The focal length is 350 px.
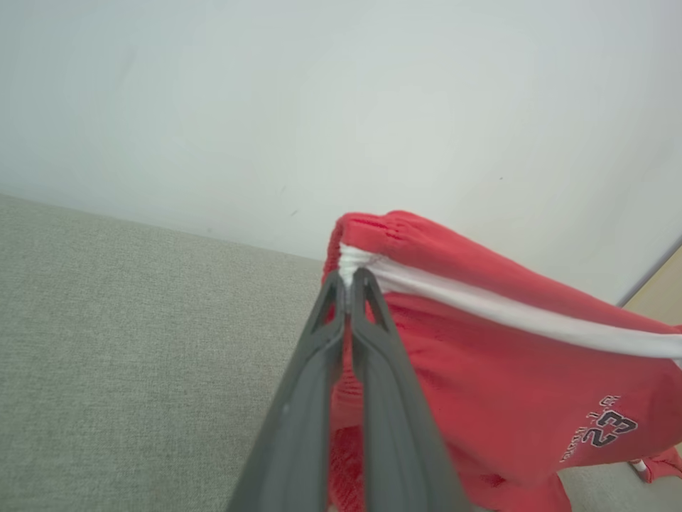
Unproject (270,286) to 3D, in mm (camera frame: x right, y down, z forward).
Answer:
(-76, 34, 376)

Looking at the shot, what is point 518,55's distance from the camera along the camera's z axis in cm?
57.7

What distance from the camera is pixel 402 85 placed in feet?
1.816

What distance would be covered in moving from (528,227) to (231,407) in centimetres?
80.1

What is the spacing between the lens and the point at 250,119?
512mm

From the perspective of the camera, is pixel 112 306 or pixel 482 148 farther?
pixel 482 148

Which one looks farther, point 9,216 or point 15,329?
point 9,216

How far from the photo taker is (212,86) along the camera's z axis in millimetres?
474

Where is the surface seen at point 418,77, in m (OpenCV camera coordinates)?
(0.122, -0.282, 0.553)

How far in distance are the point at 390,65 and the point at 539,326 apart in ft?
1.657

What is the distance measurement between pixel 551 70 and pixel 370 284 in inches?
28.01

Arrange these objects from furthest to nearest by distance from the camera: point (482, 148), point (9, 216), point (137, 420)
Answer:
1. point (482, 148)
2. point (9, 216)
3. point (137, 420)

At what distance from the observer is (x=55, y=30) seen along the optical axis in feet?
1.276

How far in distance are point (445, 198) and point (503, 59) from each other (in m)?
0.251

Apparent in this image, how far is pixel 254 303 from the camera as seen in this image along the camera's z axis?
1.105 ft

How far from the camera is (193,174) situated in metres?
0.525

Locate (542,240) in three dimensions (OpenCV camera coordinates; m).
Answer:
(0.501, -0.038, 0.851)

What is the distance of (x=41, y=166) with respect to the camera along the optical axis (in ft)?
1.482

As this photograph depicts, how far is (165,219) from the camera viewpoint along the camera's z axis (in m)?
0.545

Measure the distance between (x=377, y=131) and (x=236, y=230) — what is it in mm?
291

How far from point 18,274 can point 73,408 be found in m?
0.127

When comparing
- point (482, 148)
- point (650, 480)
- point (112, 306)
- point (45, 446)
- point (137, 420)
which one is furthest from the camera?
point (482, 148)

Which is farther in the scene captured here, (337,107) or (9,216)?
(337,107)
